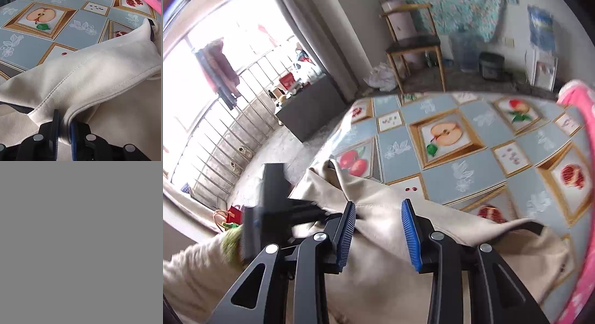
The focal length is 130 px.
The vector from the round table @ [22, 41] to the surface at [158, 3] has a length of 483 mm.
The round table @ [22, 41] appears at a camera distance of 207 mm.
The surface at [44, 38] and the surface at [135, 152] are 218 mm apart.
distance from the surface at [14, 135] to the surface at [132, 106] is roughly 143 mm
